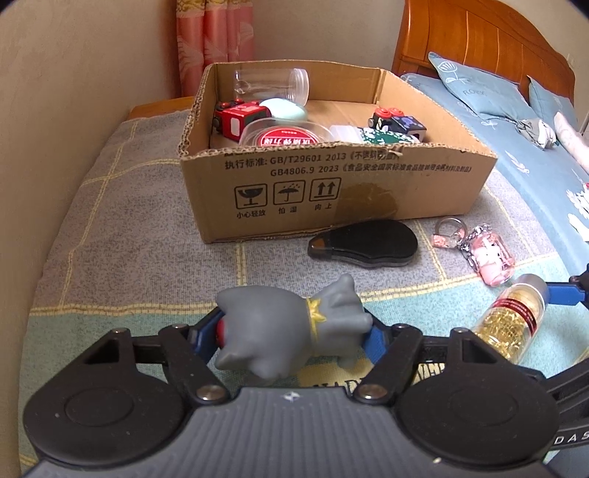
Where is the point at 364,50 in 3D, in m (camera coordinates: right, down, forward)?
(0.373, -1.003, 1.101)

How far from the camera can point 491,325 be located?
0.127 m

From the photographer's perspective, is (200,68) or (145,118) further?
(200,68)

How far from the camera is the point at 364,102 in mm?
375

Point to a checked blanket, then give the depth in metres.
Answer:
(122, 235), 0.196 metres

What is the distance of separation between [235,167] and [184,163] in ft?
0.096

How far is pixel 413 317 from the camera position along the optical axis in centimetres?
17.4

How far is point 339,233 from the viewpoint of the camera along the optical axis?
19.9 centimetres

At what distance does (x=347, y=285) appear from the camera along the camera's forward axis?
0.140m

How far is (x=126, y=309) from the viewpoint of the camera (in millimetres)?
161

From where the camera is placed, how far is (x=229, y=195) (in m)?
0.165

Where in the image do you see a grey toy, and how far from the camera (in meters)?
[291,327], 0.125 meters

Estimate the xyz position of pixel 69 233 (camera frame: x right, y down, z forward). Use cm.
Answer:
(-20.8, -1.2, 19.6)

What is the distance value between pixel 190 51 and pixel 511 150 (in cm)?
99.6

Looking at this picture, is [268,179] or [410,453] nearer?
[410,453]

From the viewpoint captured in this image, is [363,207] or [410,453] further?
[363,207]

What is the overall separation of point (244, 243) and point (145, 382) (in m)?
0.149

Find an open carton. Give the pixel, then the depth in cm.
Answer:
[331,184], 17.5 cm

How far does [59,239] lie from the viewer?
192mm

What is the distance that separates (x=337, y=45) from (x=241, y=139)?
129.9cm
